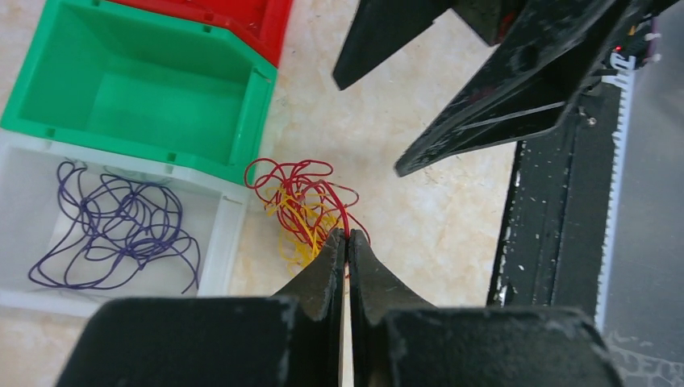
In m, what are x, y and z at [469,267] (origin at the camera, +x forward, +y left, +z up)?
(0.372, -0.131, -0.079)

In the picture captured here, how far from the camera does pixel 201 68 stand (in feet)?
1.133

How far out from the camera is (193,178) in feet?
0.898

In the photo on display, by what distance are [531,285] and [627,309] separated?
0.382 feet

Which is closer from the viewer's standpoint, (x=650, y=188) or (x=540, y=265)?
(x=540, y=265)

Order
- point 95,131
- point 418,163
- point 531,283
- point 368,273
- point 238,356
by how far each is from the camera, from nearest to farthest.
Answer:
1. point 238,356
2. point 368,273
3. point 418,163
4. point 95,131
5. point 531,283

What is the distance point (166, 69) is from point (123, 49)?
39 mm

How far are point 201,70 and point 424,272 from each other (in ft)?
1.013

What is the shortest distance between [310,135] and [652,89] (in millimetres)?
437

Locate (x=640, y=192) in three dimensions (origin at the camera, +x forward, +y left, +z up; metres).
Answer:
(0.410, -0.349, 0.002)

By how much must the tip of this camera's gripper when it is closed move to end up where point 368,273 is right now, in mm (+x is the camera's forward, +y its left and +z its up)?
(-55, -6, -2)

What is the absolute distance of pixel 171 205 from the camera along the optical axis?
33.1cm

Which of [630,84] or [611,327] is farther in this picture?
[630,84]

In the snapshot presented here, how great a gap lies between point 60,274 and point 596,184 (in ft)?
1.801

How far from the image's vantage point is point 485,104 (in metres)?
0.139

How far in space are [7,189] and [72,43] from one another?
0.131m

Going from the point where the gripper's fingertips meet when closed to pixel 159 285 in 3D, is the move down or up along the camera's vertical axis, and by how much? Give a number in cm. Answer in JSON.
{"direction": "down", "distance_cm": 6.5}

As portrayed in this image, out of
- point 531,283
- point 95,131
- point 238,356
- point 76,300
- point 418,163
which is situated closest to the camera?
point 238,356

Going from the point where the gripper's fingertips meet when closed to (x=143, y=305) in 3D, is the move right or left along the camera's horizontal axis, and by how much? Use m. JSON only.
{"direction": "left", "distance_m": 0.020}

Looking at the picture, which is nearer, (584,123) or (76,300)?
(76,300)

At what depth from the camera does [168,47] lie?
1.040 ft

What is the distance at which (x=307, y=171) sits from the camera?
0.362m

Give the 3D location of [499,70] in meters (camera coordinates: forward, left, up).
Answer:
(0.126, -0.055, 0.045)

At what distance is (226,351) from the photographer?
3.1 cm

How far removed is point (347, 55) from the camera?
0.617 ft

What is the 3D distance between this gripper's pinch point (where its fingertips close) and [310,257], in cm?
20.7

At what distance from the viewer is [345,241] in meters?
0.126
